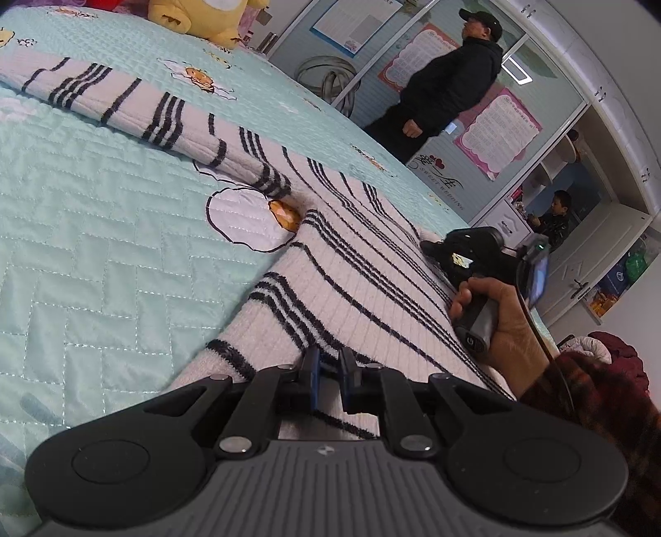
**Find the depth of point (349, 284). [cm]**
Approximately 21 centimeters.

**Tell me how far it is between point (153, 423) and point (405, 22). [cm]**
Approximately 247 centimeters.

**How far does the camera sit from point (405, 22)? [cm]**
Approximately 156 centimeters.

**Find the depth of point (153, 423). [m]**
Approximately 0.06 meters.

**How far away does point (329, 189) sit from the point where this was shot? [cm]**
Approximately 31 centimeters.

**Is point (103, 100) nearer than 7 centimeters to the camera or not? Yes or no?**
No.

